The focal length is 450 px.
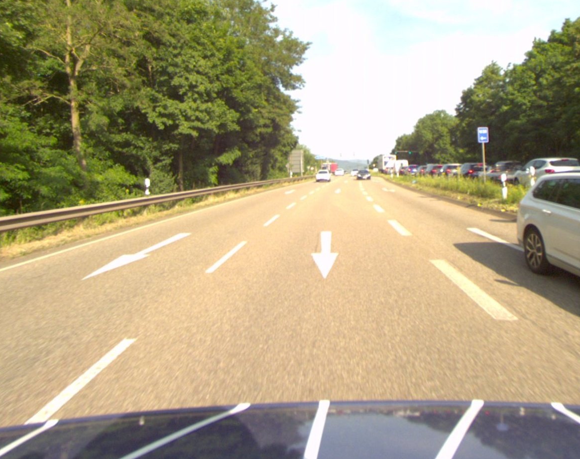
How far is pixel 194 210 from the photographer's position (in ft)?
65.3

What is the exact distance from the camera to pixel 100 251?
34.2ft

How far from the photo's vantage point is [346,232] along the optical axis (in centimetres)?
1188

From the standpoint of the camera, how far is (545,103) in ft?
171

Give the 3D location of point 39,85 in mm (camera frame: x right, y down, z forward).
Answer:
(-9608, -5634, 17881)

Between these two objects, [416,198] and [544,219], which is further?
[416,198]

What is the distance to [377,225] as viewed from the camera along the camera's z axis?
1296 centimetres

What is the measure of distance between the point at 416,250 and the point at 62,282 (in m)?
6.27

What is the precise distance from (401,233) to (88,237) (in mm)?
8146

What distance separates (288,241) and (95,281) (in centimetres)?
445

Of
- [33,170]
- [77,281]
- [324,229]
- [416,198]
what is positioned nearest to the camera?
[77,281]

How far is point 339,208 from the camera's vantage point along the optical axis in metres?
18.8

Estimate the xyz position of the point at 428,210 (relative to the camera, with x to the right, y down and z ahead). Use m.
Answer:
(5.32, -0.74, 16.80)

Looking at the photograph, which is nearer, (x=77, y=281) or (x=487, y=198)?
(x=77, y=281)

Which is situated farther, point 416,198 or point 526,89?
point 526,89

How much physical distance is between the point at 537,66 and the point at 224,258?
51.2 metres

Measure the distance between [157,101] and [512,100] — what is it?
4311 cm

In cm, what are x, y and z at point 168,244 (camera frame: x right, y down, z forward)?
(-277, 32, 1104)

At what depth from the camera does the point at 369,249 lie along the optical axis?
9.28 metres

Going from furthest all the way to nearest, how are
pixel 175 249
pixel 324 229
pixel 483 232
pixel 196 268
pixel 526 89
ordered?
pixel 526 89 → pixel 324 229 → pixel 483 232 → pixel 175 249 → pixel 196 268

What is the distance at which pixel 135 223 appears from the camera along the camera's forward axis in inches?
605

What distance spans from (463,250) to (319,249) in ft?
9.56

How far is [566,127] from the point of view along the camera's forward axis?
36872 millimetres
